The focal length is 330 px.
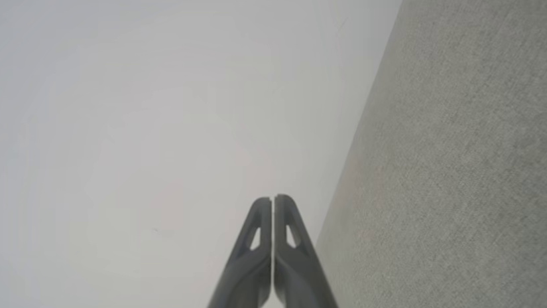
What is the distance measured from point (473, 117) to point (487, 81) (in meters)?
0.023

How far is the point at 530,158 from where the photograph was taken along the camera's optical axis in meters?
0.166

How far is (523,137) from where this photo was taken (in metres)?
0.171

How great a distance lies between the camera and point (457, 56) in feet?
0.779

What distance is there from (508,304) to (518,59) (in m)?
0.132

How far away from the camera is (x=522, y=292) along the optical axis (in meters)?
0.162

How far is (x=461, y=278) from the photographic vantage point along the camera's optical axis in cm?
20.3

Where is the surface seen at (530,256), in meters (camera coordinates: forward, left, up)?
(0.160, -0.127, -0.051)

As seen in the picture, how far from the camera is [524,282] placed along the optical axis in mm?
163

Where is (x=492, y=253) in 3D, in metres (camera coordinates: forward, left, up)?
(0.182, -0.122, -0.055)

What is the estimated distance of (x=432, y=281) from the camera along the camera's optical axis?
0.231 metres

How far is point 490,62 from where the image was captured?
20.2 cm

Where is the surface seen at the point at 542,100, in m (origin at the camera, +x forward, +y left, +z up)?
(0.162, -0.135, 0.027)

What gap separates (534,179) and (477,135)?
0.049 metres

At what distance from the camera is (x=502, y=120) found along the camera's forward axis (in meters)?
0.187
